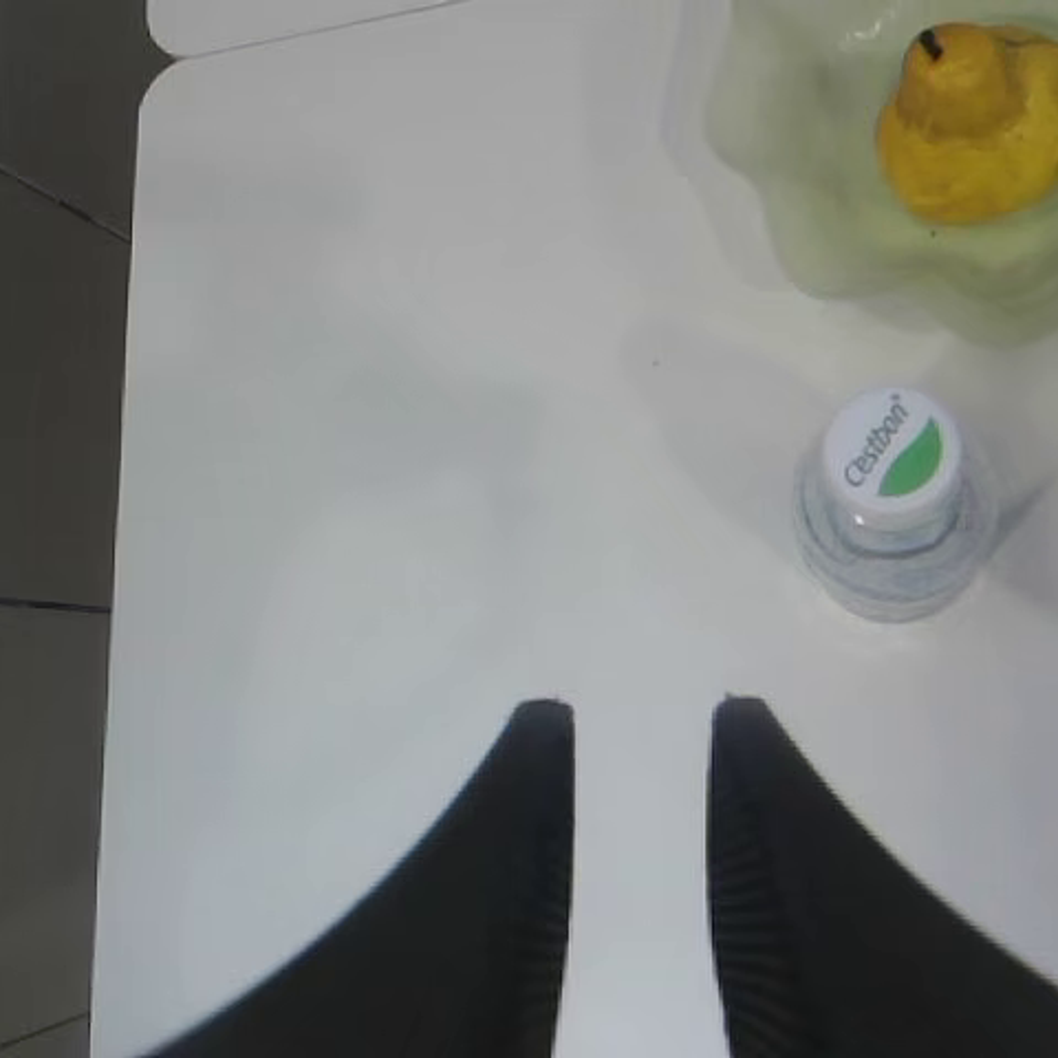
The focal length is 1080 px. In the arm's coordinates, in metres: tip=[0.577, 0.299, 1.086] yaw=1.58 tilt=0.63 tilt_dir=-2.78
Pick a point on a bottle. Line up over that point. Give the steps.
Bottle: pixel (893, 497)
Going straight down, the gripper lands at: (822, 747)
Gap right in the image ~ 0.031 m
Gap up in the image ~ 0.059 m
Image right, in the arm's axes = (cos(yaw), sin(yaw)) = (cos(1.58), sin(1.58)) = (-0.009, 1.000)
Image up, in the arm's axes = (-sin(yaw), cos(yaw)) = (-1.000, -0.009)
Move = gap right * image right + gap up * image up = 0.031 * (-0.009, 1.000) + 0.059 * (-1.000, -0.009) = (-0.059, 0.030) m
Target = tip + move = (0.577, 0.299) + (-0.059, 0.030) = (0.518, 0.329) m
Distance to move = sqrt((-0.059)**2 + 0.030**2) = 0.066 m
Lined up to begin with (within 0.02 m)? 0.066 >= 0.02, so no
